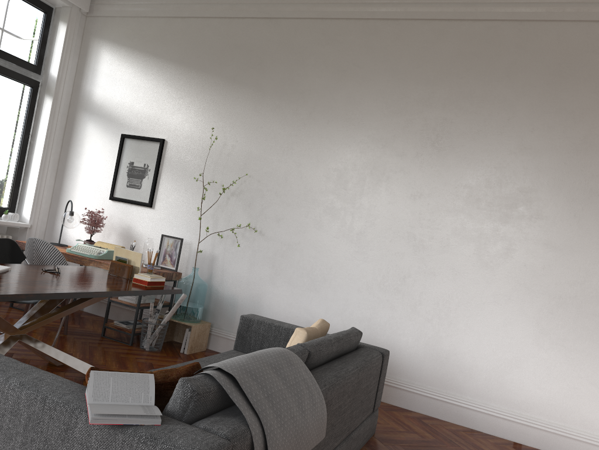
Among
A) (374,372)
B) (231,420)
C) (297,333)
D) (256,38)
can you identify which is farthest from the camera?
(256,38)

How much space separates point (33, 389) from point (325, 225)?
3.65 m

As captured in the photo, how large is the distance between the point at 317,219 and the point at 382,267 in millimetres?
825

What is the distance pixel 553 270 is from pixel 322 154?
2406mm

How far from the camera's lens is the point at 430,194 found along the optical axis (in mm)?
4864

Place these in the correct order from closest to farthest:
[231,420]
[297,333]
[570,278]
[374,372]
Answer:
[231,420], [297,333], [374,372], [570,278]

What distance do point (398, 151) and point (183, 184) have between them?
8.11 ft

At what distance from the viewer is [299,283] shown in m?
5.29

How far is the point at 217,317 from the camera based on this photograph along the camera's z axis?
18.5ft

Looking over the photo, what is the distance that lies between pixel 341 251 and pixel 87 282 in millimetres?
2398

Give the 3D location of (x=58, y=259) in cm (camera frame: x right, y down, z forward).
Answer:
(-230, 22, 494)

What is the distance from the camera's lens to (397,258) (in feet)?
16.2

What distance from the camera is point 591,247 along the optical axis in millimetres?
4327

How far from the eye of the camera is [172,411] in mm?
1856

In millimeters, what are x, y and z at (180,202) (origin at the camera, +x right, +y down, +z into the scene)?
(-1360, -387, 5924)

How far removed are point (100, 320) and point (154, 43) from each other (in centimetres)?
335

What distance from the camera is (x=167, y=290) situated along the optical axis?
13.7 ft

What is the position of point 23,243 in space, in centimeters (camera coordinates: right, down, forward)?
(-305, 8, 572)

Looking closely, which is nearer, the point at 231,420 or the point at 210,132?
the point at 231,420

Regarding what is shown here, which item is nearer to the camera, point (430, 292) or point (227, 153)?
point (430, 292)

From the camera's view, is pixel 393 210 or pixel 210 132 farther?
pixel 210 132

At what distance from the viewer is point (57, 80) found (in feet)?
21.2

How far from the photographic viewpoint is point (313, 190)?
5.31 metres
